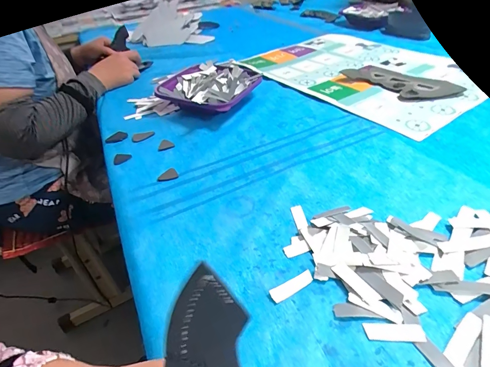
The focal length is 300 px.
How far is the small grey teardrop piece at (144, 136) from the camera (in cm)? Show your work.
Endpoints: (131, 139), (154, 134)
True size ~ 3.9 cm
Size in pixels = sqrt((154 - 131)**2 + (139 - 134)**2) = 24 px
Distance from the camera = focal length * true size / size in pixels = 300 * 3.9 / 24 = 48.8 cm
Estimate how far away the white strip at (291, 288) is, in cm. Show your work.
Endpoints: (271, 298), (311, 275)
True size ~ 4.5 cm
Size in pixels = sqrt((311 - 271)**2 + (298 - 275)**2) = 46 px
Distance from the camera = focal length * true size / size in pixels = 300 * 4.5 / 46 = 29.3 cm
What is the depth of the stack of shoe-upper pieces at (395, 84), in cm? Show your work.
Endpoints: (340, 71), (457, 96)
True size ~ 21.7 cm
Size in pixels = sqrt((457 - 340)**2 + (96 - 71)**2) = 120 px
Distance from the camera = focal length * true size / size in pixels = 300 * 21.7 / 120 = 54.2 cm
